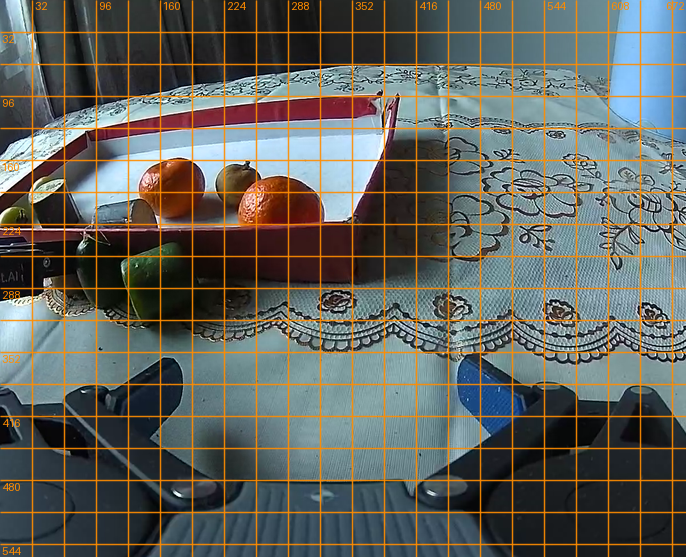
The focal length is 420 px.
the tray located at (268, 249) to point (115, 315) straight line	3.6 inches
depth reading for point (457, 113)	14.8 inches
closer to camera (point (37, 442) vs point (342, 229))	point (37, 442)
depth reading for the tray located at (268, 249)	7.6 inches
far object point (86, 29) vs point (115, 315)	point (86, 29)
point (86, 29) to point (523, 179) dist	32.1 inches
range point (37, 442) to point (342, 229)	5.8 inches
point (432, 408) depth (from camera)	5.8 inches
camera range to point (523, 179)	10.4 inches
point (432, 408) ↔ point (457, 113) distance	12.4 inches
